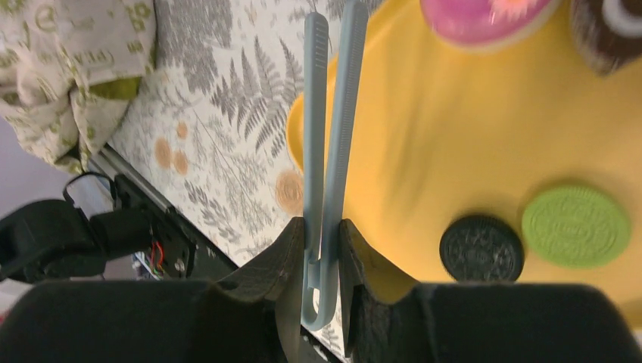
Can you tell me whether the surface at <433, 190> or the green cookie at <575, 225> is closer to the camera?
The green cookie at <575, 225>
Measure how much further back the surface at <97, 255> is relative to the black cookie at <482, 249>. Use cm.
About 17.5 cm
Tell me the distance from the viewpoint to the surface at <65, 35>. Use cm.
About 31.8 cm
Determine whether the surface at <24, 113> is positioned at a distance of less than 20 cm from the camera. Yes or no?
No
